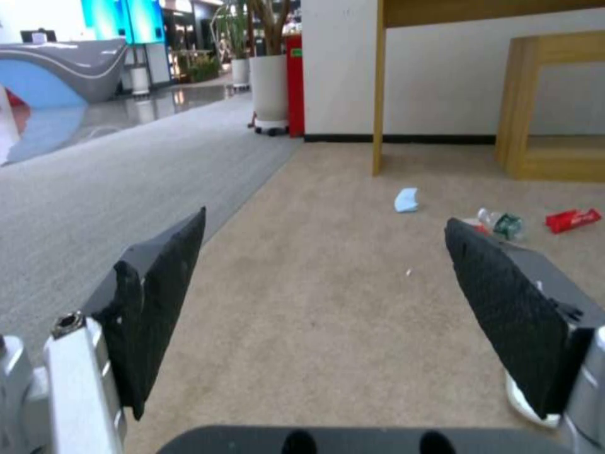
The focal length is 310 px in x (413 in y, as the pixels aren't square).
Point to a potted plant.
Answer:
[268, 88]

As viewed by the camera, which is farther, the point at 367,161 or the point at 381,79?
the point at 367,161

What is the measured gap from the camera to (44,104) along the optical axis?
5167mm

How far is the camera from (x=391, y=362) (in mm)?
642

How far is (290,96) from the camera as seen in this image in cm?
234.8

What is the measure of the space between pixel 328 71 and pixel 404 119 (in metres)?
0.574

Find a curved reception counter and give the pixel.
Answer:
(69, 70)

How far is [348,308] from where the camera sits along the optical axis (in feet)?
2.572

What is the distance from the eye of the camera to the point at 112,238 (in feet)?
3.991

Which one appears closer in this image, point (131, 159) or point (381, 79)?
point (381, 79)

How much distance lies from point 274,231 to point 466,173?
102.3 centimetres

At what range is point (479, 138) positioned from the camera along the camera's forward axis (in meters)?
1.958

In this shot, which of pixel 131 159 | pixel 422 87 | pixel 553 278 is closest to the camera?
pixel 553 278

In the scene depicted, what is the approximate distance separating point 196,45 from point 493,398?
25.492 feet

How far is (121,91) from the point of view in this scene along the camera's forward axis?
6.375 m

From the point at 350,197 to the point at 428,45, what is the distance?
109.9 cm

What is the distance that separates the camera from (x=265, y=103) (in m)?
2.473

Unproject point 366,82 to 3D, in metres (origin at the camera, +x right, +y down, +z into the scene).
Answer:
(0.431, -0.741, 2.064)

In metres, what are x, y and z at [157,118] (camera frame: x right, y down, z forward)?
(-1.762, -1.010, 3.730)
